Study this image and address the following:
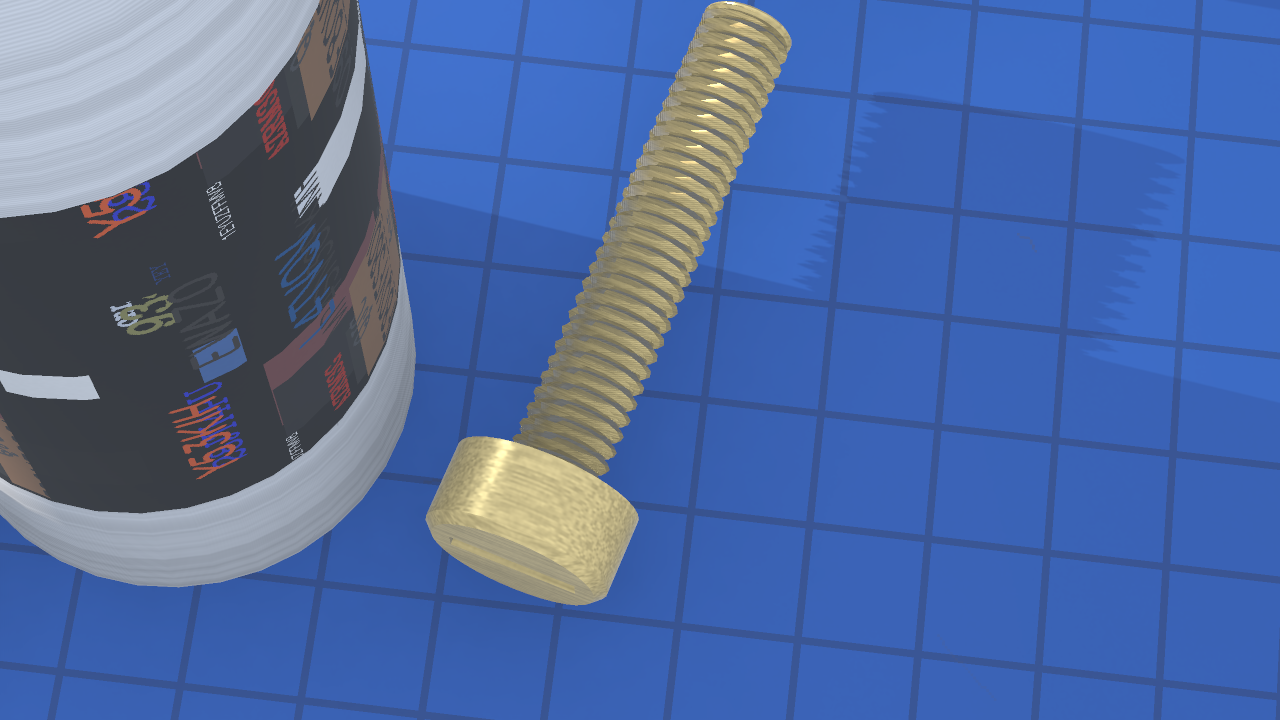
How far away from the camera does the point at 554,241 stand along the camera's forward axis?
0.486 metres

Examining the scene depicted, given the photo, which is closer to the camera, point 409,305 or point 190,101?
point 190,101

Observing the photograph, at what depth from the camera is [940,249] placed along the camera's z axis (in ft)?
1.597

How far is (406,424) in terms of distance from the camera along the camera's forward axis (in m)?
0.475

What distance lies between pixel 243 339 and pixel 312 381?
0.032 meters

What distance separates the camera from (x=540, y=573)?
17.84 inches

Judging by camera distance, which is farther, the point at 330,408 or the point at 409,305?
the point at 409,305

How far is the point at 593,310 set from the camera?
459 millimetres

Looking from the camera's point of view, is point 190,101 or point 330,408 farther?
point 330,408

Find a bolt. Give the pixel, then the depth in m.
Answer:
[613,332], 0.458 m

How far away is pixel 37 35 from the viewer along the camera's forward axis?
0.290 m

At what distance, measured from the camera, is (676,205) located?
18.31 inches

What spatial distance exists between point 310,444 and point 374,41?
0.096 meters

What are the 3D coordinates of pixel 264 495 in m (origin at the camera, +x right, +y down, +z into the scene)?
(-0.056, 0.020, 0.436)

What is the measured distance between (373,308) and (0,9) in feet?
0.454

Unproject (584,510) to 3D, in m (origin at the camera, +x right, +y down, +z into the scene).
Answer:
(-0.008, 0.023, 0.441)

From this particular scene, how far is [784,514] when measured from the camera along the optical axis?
1.544 feet

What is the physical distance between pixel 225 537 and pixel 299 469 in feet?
0.063
